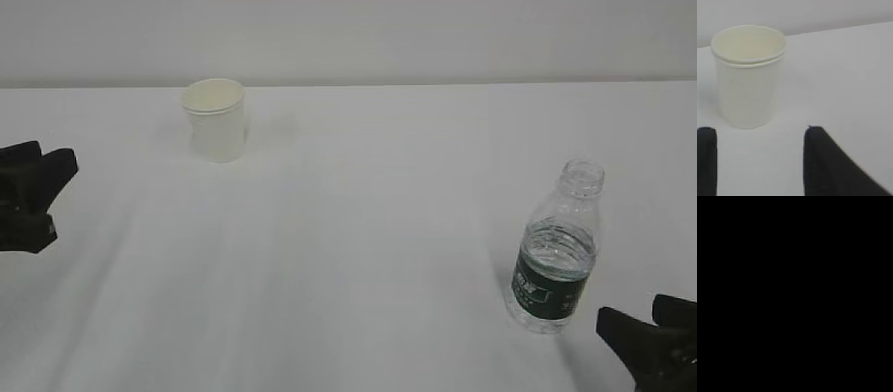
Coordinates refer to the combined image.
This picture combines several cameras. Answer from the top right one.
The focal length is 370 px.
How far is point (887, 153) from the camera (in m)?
0.345
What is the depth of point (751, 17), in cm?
54.9
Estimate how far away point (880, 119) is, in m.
0.388
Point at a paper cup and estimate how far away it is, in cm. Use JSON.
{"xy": [747, 76], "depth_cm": 33.3}
